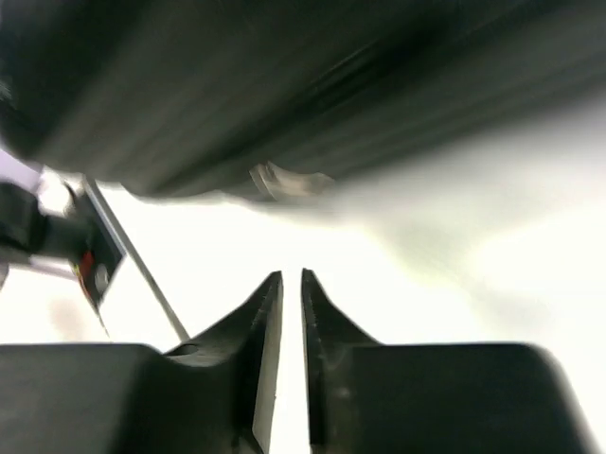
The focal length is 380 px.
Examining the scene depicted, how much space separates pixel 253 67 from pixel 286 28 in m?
0.023

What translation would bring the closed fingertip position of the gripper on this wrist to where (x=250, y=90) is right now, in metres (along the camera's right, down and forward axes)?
(-0.018, -0.080, 0.014)

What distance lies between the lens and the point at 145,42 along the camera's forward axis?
0.452 feet

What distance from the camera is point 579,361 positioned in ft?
0.582

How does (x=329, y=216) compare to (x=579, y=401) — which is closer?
(x=579, y=401)

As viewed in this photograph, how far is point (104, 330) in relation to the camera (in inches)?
17.58

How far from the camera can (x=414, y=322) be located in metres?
0.229

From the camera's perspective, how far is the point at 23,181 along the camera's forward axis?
2.230 ft

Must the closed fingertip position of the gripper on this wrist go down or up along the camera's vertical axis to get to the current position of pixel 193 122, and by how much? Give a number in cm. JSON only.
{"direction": "up", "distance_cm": 7.2}

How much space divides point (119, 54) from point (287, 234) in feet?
0.610

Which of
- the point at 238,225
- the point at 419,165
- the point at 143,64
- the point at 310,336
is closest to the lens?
the point at 310,336

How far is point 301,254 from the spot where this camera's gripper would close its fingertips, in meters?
0.144

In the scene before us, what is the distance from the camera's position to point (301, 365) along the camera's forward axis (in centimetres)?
27.1

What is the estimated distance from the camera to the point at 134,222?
0.455m

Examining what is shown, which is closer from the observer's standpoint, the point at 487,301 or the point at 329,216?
the point at 487,301

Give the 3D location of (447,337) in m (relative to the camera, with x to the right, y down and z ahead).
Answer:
(0.081, 0.061, 0.215)

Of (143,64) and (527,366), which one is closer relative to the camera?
(527,366)

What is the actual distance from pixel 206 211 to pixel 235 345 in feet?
1.030

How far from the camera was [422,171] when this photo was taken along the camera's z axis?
0.811 feet

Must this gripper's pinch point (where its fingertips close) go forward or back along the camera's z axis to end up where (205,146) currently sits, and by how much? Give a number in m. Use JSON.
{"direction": "forward", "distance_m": 0.054}

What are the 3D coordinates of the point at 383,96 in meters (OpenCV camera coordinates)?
(0.036, -0.061, 0.171)

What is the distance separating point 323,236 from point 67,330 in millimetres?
415

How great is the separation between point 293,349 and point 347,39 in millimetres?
212

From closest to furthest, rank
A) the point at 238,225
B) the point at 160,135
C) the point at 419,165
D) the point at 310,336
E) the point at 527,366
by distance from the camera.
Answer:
the point at 527,366, the point at 310,336, the point at 160,135, the point at 419,165, the point at 238,225

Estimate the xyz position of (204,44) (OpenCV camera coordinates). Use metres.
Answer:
(-0.037, -0.069, 0.139)

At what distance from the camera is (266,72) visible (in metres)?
0.153

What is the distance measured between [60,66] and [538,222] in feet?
0.782
